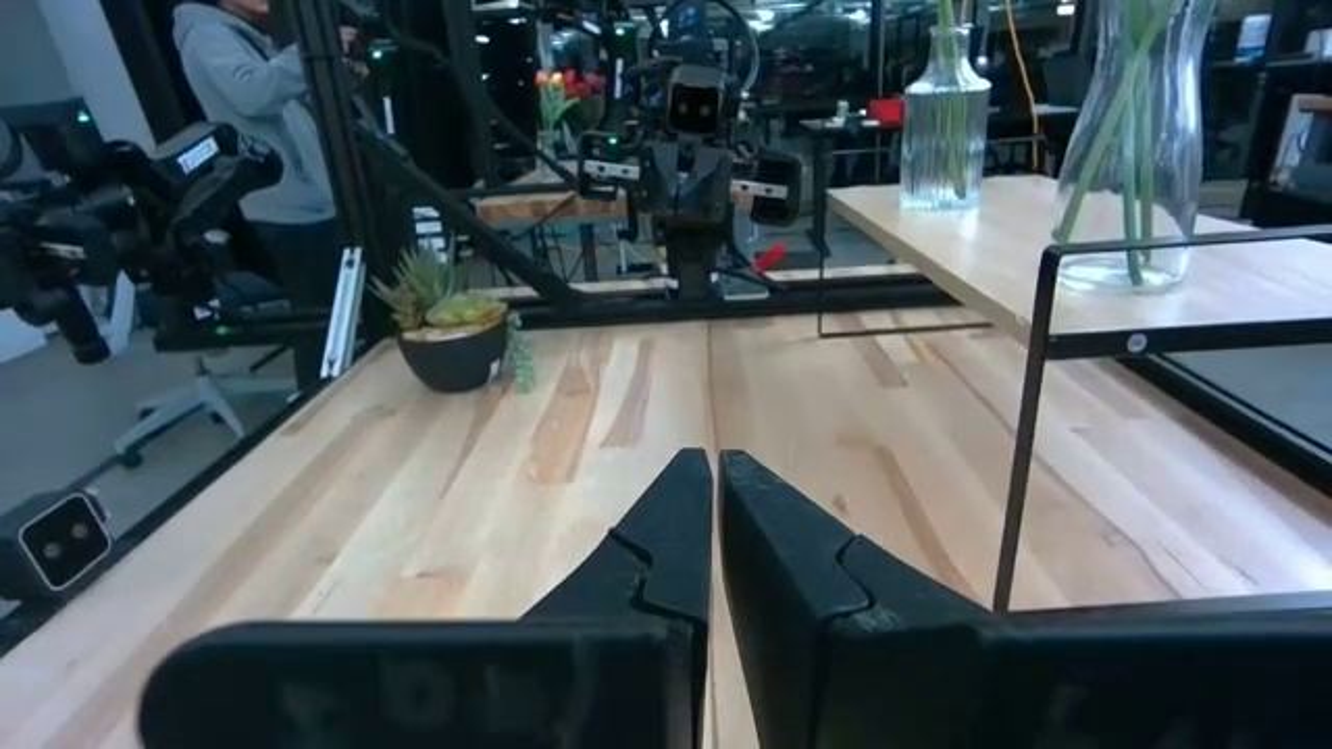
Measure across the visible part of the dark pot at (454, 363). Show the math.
True span: about 8.3 cm
Edge pixels: (410, 367), (505, 351)
Apparent span = sqrt((505 - 410)^2 + (367 - 351)^2) = 96 px
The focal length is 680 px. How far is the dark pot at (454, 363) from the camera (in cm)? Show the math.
Depth = focal length * true span / apparent span = 680 * 8.3 / 96 = 58.8 cm
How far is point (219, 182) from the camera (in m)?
0.790
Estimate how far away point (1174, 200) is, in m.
0.296
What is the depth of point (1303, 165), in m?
2.888
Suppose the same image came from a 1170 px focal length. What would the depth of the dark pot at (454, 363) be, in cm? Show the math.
Depth = focal length * true span / apparent span = 1170 * 8.3 / 96 = 101.2 cm
